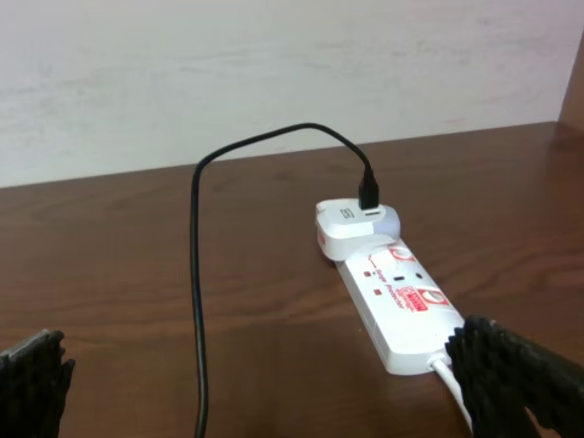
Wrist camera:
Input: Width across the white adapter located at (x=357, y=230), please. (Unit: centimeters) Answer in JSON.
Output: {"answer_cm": 5.0}
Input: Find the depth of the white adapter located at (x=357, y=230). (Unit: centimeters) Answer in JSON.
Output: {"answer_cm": 33.3}
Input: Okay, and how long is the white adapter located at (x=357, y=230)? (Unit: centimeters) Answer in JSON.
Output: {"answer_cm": 7.0}
